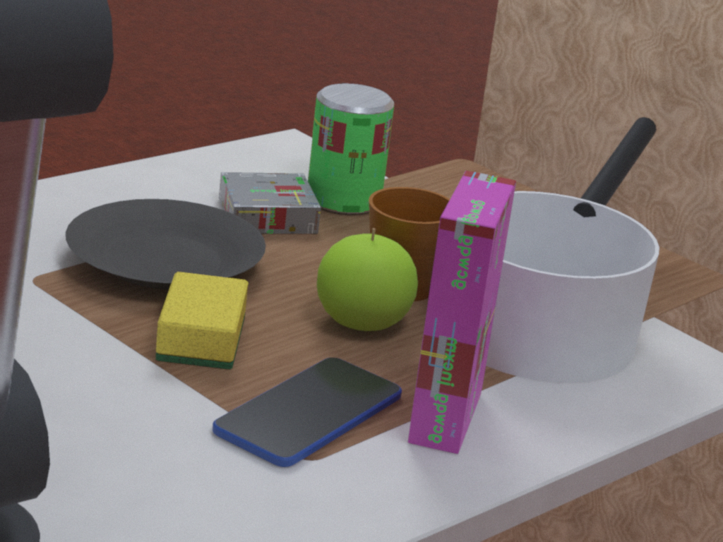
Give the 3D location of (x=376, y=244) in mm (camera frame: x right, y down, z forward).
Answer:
(12, -22, 1331)

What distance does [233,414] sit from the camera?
47.12 inches

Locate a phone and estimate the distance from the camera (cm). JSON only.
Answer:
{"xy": [306, 411], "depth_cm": 121.2}

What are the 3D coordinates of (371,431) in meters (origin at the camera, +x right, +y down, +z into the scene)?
(0.008, 0.119, 1.213)

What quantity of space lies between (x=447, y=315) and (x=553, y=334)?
0.555ft

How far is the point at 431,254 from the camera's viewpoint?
139.5 centimetres

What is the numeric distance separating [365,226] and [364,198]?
1.19 inches

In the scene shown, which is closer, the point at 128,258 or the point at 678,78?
the point at 128,258

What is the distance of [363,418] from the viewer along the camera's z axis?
122.0 cm

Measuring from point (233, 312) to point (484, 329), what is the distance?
0.690 ft

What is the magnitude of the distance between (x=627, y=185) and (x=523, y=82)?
0.613ft

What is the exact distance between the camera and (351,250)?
132.5cm

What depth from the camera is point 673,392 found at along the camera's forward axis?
4.338 ft

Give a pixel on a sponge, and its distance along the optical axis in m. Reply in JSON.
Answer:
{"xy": [202, 320], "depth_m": 1.267}

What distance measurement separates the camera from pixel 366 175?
155.3cm

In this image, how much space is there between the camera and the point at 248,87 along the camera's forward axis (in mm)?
4578

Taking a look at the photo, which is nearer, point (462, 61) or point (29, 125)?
point (29, 125)

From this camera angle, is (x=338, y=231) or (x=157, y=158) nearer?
(x=338, y=231)

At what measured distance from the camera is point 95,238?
1.43m
